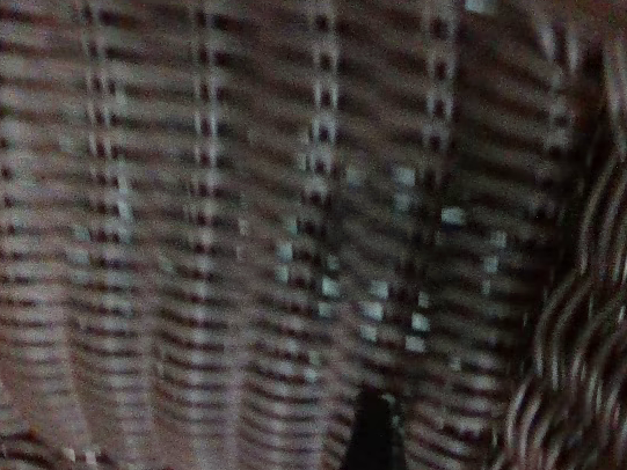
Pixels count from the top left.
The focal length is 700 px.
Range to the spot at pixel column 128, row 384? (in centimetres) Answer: 15.3 centimetres
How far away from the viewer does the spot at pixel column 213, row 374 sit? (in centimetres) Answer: 14.7 centimetres
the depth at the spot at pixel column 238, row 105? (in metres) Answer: 0.124 metres
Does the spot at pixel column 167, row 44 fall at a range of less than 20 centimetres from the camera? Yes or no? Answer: Yes
